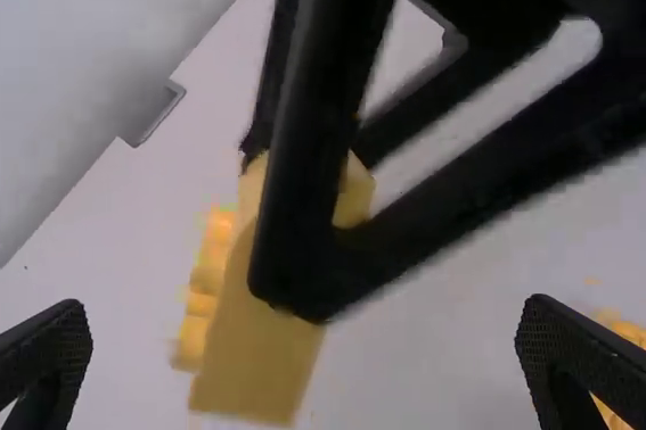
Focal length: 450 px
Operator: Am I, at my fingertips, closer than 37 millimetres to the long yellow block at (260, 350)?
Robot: Yep
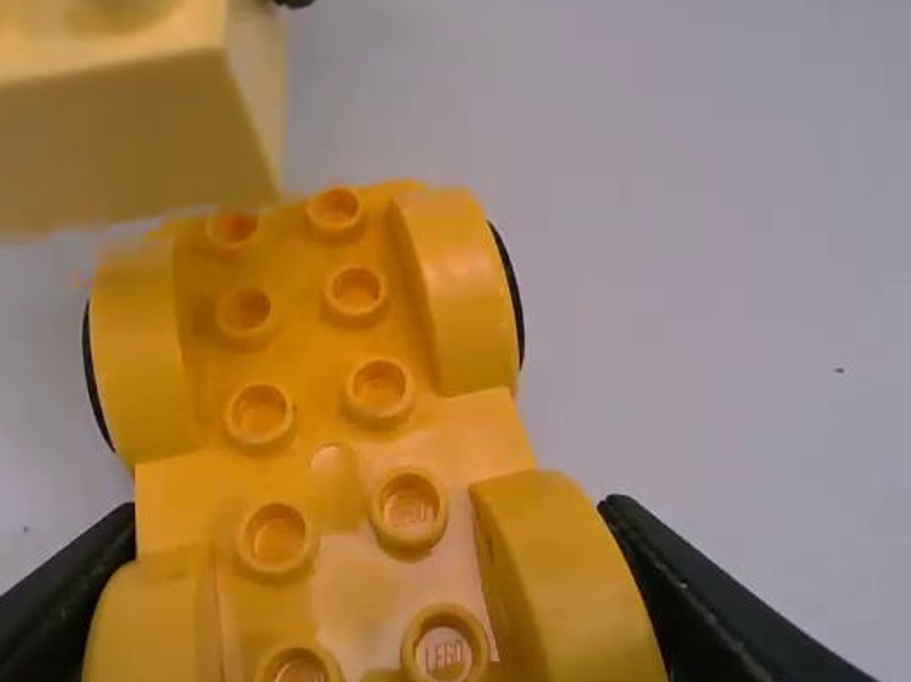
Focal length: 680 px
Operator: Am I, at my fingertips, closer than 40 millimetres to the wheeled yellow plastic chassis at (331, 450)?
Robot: Yep
